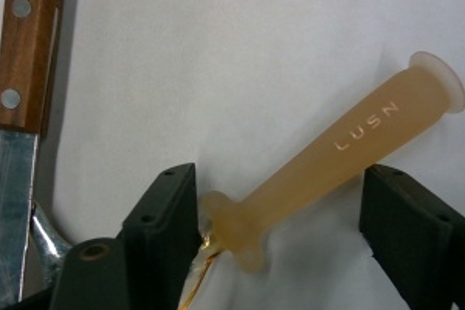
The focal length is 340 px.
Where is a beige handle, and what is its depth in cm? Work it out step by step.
Position in the image: (422, 93)
Opposite edges: (219, 242), (443, 64)
Size in pixels = √((443 − 219)² + (242 − 64)²) = 286 px
Physical size ≈ 8.6 cm
Distance from the camera = focal length × physical size / size in pixels = 340 × 8.6 / 286 = 10.2 cm
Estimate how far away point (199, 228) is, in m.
0.10
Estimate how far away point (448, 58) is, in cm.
10.6
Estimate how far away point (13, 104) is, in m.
0.10
